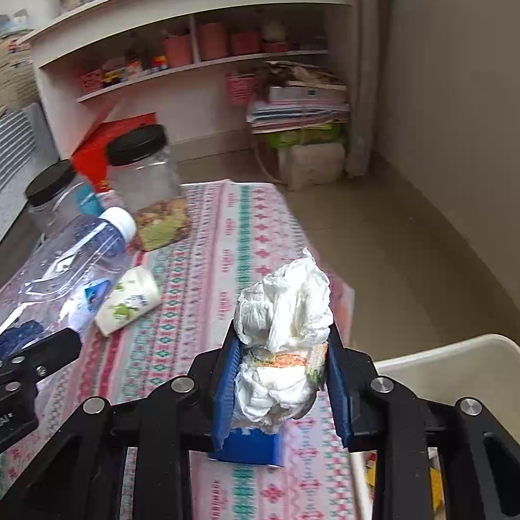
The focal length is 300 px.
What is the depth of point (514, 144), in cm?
43.2
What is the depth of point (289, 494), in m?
0.19
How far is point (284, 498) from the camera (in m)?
0.19
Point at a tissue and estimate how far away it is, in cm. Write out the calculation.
Position in the image: (283, 319)
Edge pixels: (240, 339), (326, 341)
Span in pixels = sqrt((326 - 240)**2 + (341 - 339)**2) = 86 px
Real span ~ 3.0 cm
Depth = focal length * real span / span in pixels = 300 * 3.0 / 86 = 10.5 cm
